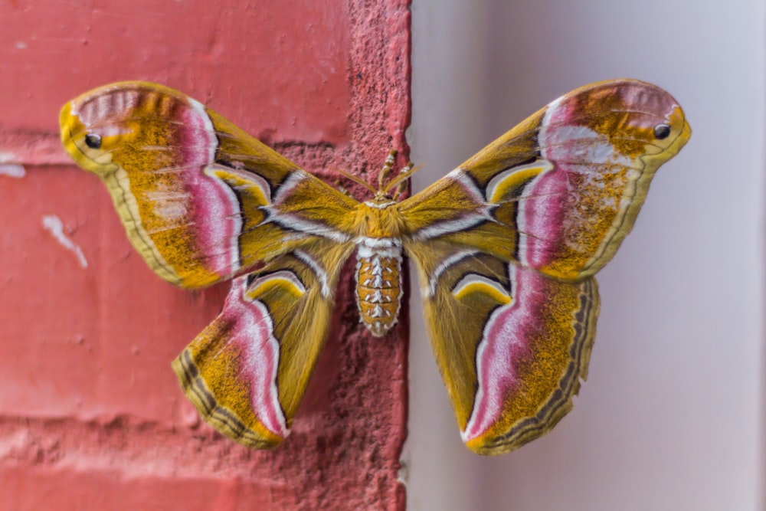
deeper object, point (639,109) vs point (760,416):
Point (760,416)
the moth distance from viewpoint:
14.4 centimeters
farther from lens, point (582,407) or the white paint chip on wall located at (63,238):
Point (582,407)
